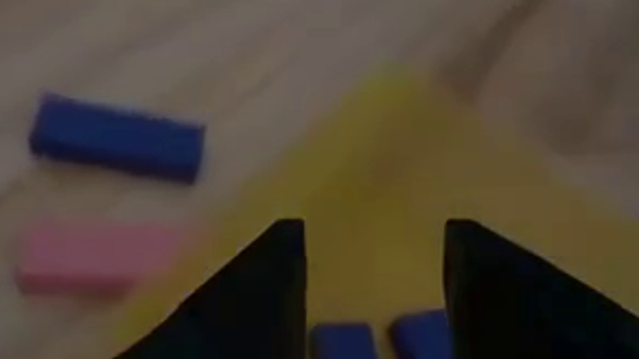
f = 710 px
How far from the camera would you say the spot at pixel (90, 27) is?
372 mm
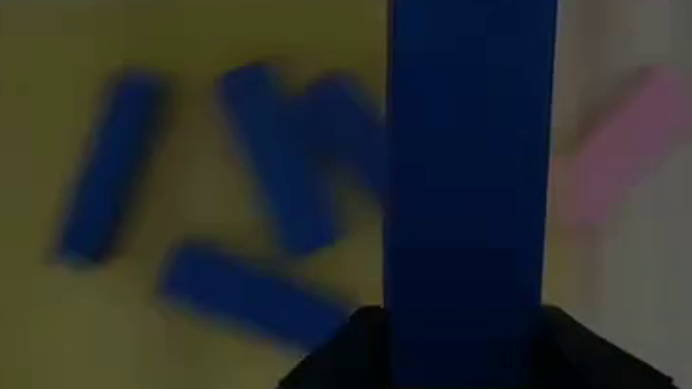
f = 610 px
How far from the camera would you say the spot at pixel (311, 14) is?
253 mm
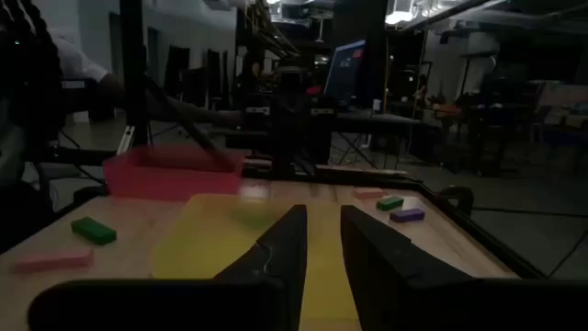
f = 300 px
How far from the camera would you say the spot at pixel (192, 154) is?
728 mm
